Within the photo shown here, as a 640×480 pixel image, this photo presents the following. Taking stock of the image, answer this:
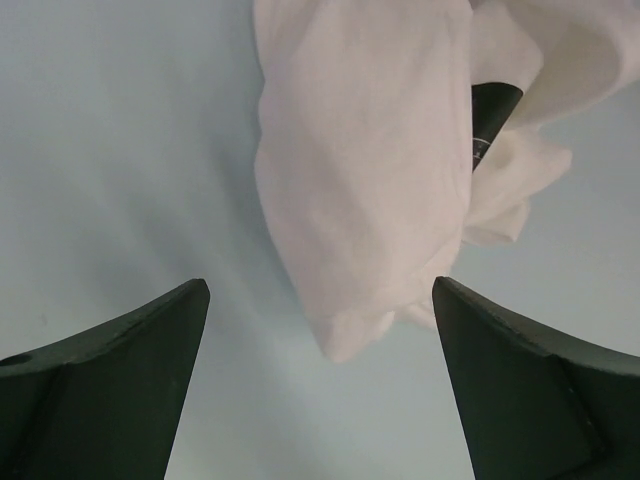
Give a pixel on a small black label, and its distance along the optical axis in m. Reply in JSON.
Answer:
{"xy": [493, 120], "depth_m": 0.223}

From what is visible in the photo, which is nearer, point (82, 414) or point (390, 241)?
point (82, 414)

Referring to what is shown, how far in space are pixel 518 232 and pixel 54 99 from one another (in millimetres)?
356

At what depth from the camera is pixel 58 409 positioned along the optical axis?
66 millimetres

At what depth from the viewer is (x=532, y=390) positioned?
0.263 ft

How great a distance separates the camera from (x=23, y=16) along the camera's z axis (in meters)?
0.271

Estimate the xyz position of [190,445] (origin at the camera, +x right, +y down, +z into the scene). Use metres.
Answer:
(-0.101, 0.153, 0.294)

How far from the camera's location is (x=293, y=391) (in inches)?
11.74

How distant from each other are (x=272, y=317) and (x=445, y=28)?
0.704 ft

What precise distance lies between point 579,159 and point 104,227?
36.8 centimetres

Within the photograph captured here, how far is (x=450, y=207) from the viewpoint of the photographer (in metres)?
0.198

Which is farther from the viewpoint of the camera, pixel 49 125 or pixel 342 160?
pixel 49 125

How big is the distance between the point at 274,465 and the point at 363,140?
25.6cm

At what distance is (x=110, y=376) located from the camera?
0.270ft

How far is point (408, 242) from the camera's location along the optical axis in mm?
196

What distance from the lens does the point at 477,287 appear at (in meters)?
0.307

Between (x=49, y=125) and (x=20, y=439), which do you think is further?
(x=49, y=125)

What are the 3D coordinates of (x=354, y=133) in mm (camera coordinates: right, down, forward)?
(15, -53, 189)
